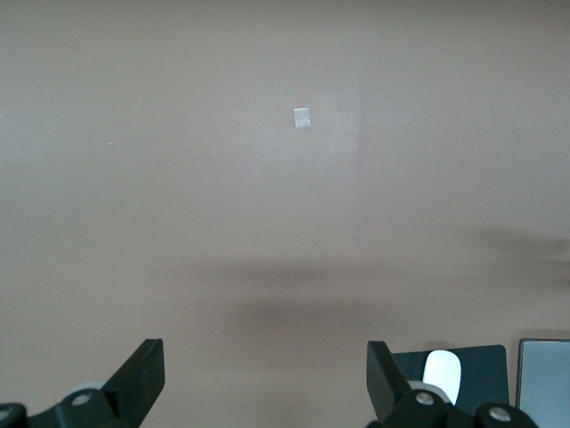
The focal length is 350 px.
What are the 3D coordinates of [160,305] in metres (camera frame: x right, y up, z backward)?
(-0.222, -0.153, -0.601)

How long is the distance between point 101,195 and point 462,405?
713 millimetres

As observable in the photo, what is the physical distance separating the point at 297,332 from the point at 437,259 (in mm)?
266

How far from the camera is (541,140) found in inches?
21.36

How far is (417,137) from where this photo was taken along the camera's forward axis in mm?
552

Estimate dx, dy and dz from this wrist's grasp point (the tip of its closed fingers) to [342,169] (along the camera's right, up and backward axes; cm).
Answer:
(9.9, 14.0, -39.9)

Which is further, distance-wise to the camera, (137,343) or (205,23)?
(137,343)

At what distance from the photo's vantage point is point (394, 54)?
541 millimetres

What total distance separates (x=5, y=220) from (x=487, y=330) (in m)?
0.852

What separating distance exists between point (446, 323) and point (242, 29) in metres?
0.587

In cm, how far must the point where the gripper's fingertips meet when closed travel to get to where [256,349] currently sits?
46.8

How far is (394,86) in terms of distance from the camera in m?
0.546

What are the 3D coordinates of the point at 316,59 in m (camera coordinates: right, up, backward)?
(0.046, 0.253, -0.548)

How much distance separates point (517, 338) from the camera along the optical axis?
0.574 m

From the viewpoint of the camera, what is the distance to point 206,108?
565 millimetres

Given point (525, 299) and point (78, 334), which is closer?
point (525, 299)

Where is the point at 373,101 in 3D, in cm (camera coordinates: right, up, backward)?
(13.7, 18.6, -55.0)

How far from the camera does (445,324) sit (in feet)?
1.897

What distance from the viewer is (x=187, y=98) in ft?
1.853

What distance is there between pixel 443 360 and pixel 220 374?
38.1 cm

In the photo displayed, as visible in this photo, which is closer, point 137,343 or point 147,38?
point 147,38

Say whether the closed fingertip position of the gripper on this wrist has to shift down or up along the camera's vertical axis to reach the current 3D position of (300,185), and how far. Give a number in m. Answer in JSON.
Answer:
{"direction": "up", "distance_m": 0.116}

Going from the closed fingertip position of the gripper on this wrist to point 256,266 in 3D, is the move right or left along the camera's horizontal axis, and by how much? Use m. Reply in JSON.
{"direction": "left", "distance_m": 0.042}

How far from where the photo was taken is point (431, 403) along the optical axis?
100 millimetres

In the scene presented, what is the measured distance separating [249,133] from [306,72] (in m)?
0.133
